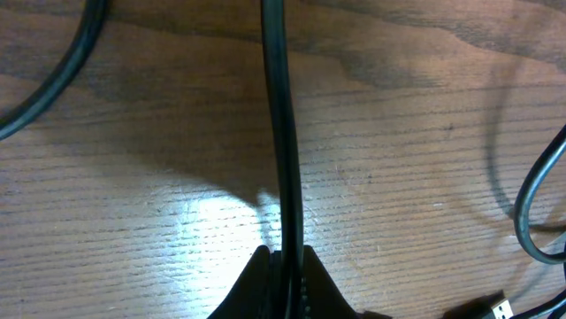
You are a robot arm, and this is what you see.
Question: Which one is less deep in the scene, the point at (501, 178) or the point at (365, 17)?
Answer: Looking at the point at (501, 178) and the point at (365, 17), the camera sits closer to the point at (365, 17).

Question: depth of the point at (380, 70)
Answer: In this image, the depth of the point at (380, 70) is roughly 4.0 inches.

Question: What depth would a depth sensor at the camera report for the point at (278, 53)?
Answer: The picture puts the point at (278, 53) at a depth of 3.6 inches.

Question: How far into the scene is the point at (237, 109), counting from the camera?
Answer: From the lens, the point at (237, 109) is about 3.8 inches away.

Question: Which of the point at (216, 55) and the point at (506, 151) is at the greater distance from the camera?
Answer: Depth comparison of the point at (216, 55) and the point at (506, 151): the farther is the point at (506, 151).

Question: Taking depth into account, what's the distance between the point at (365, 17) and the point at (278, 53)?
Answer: The actual distance between the point at (365, 17) and the point at (278, 53) is close to 1.3 inches.

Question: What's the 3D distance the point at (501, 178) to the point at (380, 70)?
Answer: The 3D distance between the point at (501, 178) and the point at (380, 70) comes to 3.3 inches.

